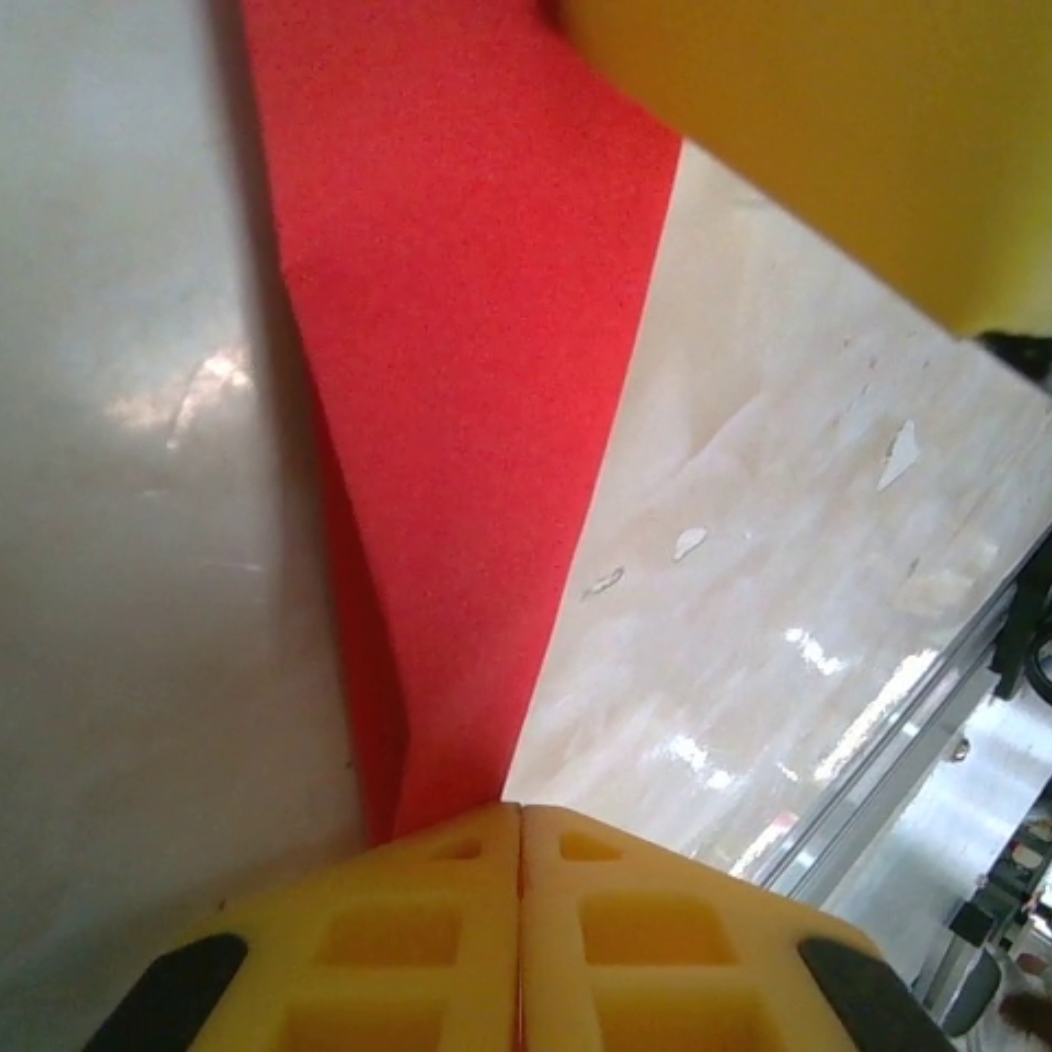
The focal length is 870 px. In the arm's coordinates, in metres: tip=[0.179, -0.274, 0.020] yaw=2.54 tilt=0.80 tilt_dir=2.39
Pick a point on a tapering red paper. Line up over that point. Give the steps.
Tapering red paper: at (465, 439)
Going straight down, the gripper lands at: (474, 809)
Offset right in the image ≈ -0.003 m
Offset up in the image ≈ 0.049 m
Image right, in the arm's axes = (cos(yaw), sin(yaw)) = (cos(2.54), sin(2.54)) = (-0.824, 0.566)
Image up, in the arm's axes = (-sin(yaw), cos(yaw)) = (-0.566, -0.824)
Move = offset right · image right + offset up · image up = -0.003 · (-0.824, 0.566) + 0.049 · (-0.566, -0.824) = (-0.025, -0.042) m
New position = tip + move = (0.179, -0.274) + (-0.025, -0.042) = (0.154, -0.316) m
Length of the move = √((-0.025)² + (-0.042)²) = 0.049 m
Lined up before moving (within 0.02 m)? 0.049 ≥ 0.02, so no
